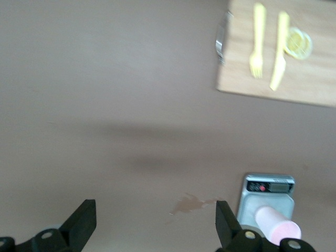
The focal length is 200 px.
Question: The cup at [278, 226] - right of the hand or not? (Y/N)
Answer: Y

Question: wrist view, how much up or down to line the jaws with the cup at [278, 226] (inches)? Leave out the unit. Positive means down.
Answer: +7.2

Question: Along the approach direction, how far must the gripper still advance to reach the cup at [278, 226] (inches)? Leave out the unit.
Answer: 10.7

